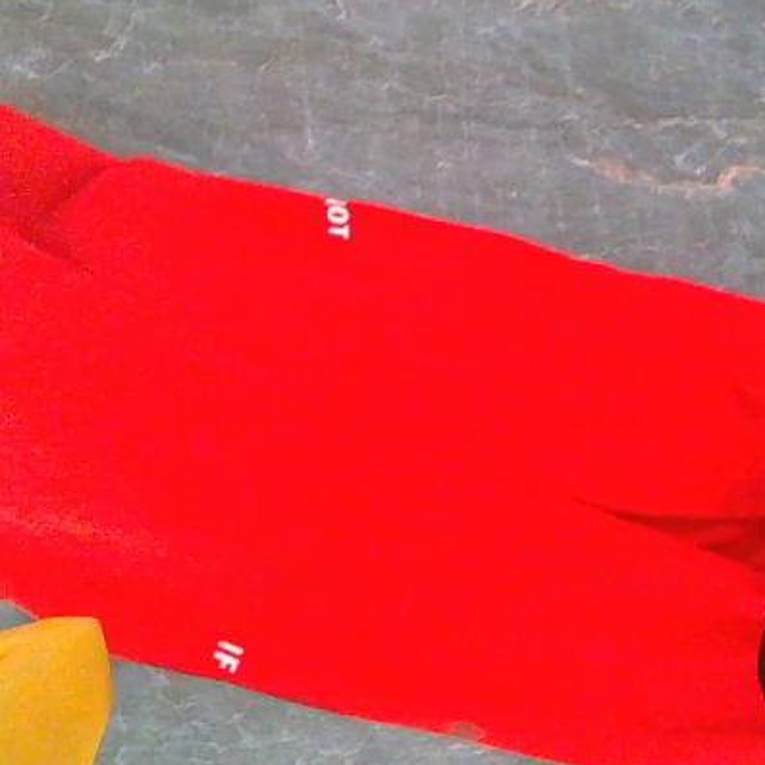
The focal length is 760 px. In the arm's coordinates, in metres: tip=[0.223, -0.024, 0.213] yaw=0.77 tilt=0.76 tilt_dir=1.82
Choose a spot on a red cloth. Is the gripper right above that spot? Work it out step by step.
Red cloth: at (494, 488)
Going straight down, the gripper lands at: (209, 554)
Offset right in the picture ≈ 0.112 m
Offset up in the picture ≈ 0.022 m
Picture right, in the arm's axes = (cos(yaw), sin(yaw)) = (cos(0.77), sin(0.77)) = (0.718, 0.696)
Picture up, in the arm's axes = (-sin(yaw), cos(yaw)) = (-0.696, 0.718)
Move = offset right × picture right + offset up × picture up = 0.112 × (0.718, 0.696) + 0.022 × (-0.696, 0.718) = (0.065, 0.094) m
Goal = tip + move = (0.223, -0.024) + (0.065, 0.094) = (0.288, 0.070) m
Distance to move = √(0.065² + 0.094²) = 0.114 m
Lined up (within 0.02 m)? 0.114 ≥ 0.02, so no
